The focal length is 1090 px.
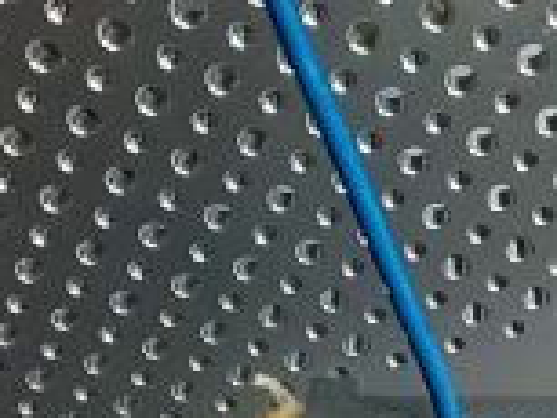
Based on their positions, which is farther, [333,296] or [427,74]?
[333,296]

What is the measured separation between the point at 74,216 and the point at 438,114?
10.7 centimetres

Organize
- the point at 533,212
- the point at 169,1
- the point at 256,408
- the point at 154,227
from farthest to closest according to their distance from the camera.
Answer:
the point at 256,408 → the point at 154,227 → the point at 533,212 → the point at 169,1

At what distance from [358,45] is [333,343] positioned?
0.318 ft

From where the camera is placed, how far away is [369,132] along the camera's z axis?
0.983 feet

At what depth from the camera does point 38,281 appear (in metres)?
0.34

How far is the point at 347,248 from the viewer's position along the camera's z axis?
1.045 ft

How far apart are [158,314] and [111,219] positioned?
0.03 metres

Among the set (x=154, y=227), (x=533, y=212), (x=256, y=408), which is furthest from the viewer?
(x=256, y=408)

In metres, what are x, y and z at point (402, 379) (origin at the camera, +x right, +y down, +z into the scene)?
(0.039, 0.054, 0.346)

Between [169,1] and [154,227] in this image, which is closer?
[169,1]

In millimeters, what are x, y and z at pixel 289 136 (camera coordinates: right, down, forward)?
(3, -20, 301)

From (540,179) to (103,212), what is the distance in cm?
12.5

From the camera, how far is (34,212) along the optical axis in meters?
0.32

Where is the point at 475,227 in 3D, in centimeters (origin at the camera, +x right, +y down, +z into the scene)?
(5.6, 0.5, 31.4)

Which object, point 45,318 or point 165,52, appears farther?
point 45,318

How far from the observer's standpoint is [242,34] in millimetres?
289

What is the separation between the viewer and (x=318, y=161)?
30.4 centimetres

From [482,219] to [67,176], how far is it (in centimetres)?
11.5

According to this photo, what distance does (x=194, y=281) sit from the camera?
33.7cm

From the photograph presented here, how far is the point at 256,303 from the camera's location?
33.6cm

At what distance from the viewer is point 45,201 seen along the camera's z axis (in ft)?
1.06
